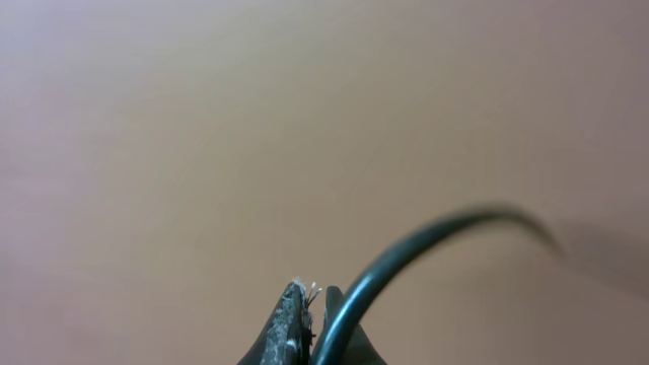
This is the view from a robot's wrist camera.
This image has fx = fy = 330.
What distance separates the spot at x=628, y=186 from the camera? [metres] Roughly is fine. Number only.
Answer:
0.21
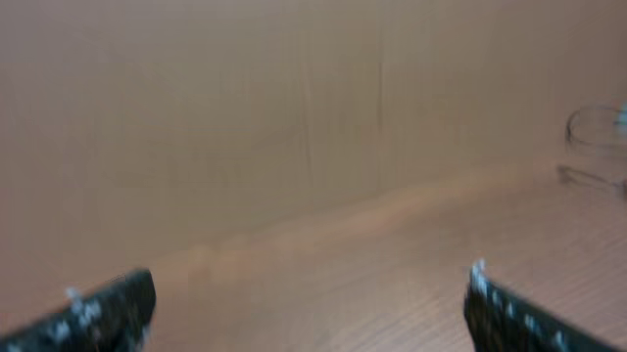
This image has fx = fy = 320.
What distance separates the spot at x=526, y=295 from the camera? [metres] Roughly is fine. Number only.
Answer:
0.46
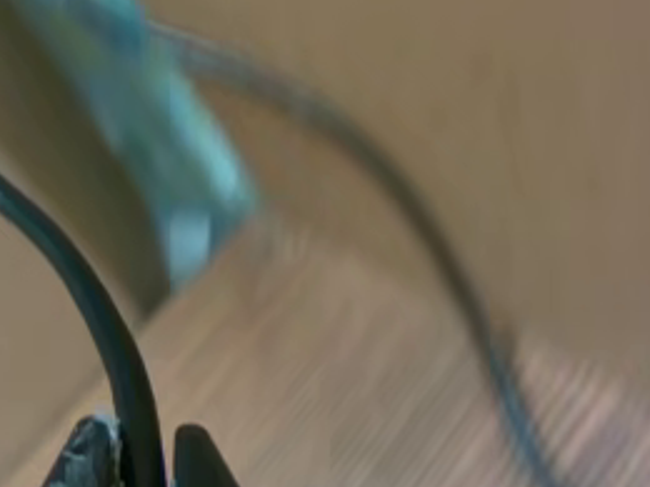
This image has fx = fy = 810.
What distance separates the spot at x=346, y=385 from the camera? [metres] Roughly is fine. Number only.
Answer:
0.30
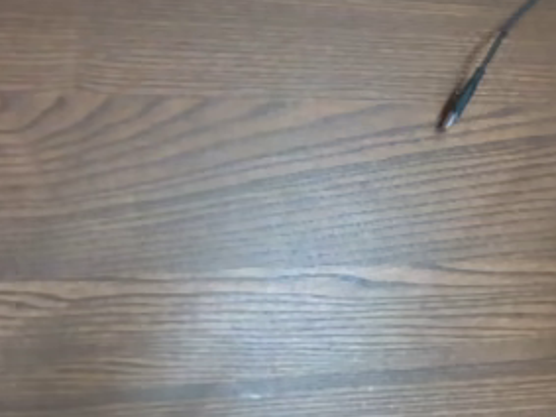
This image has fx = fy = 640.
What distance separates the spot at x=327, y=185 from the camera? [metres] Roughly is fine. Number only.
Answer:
0.45
